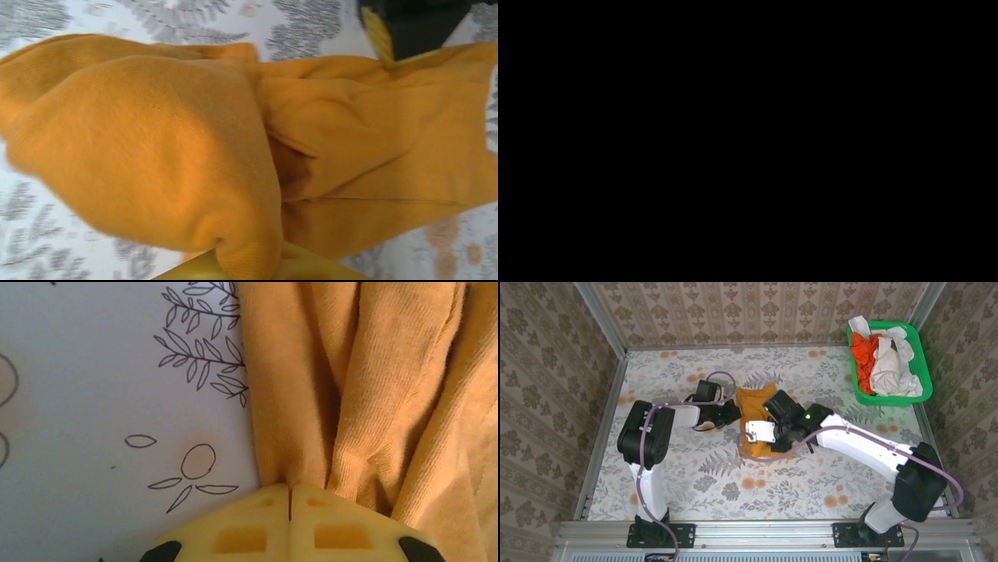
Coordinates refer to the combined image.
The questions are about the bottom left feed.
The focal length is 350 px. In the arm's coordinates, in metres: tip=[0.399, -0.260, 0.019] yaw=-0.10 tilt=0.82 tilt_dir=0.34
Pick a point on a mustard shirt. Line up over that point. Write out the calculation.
Mustard shirt: pixel (395, 336)
Where the gripper would land: (280, 496)
Offset right in the picture ~ 0.008 m
Offset up in the picture ~ 0.043 m
Picture right, in the arm's axes = (cos(yaw), sin(yaw)) = (cos(-0.10), sin(-0.10)) = (0.995, -0.100)
Picture up, in the arm's axes = (-sin(yaw), cos(yaw)) = (0.100, 0.995)
Move = offset right * picture right + offset up * picture up = 0.008 * (0.995, -0.100) + 0.043 * (0.100, 0.995) = (0.012, 0.042) m
New position = tip + move = (0.399, -0.260) + (0.012, 0.042) = (0.411, -0.218) m
Length of the move = sqrt(0.012**2 + 0.042**2) = 0.044 m
Already lined up (within 0.02 m)? 0.044 >= 0.02, so no
